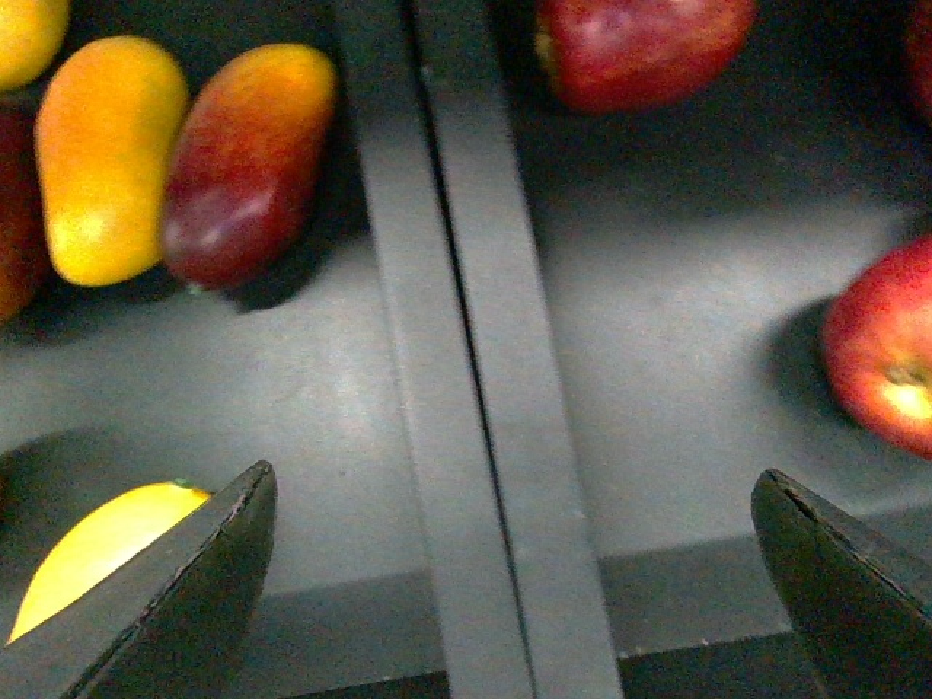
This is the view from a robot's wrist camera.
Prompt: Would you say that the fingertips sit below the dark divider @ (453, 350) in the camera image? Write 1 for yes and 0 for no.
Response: 1.

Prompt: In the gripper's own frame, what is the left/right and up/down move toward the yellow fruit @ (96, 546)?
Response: About 14.8 cm left and 10.1 cm down.

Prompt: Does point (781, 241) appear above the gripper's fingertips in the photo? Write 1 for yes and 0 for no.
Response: 1.

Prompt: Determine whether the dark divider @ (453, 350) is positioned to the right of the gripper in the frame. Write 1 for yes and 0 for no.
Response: 0

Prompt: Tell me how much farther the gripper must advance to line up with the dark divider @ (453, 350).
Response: It's 9.6 cm.

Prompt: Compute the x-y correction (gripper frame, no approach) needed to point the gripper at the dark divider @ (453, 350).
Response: Go 1.3 cm left and 2.7 cm down.

